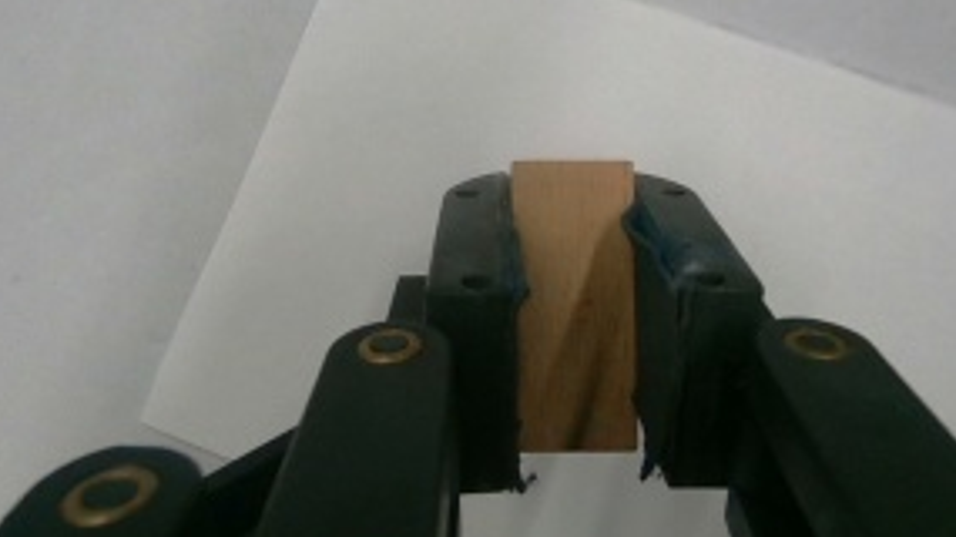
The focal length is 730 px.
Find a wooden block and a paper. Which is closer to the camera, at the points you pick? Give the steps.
Wooden block: at (571, 196), depth ≈ 9.9 cm
Paper: at (900, 209), depth ≈ 13.2 cm
Comparison: 9.9 < 13.2
Closer: wooden block
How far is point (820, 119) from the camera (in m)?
0.134
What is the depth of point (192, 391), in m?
0.132
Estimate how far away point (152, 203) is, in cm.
13.6
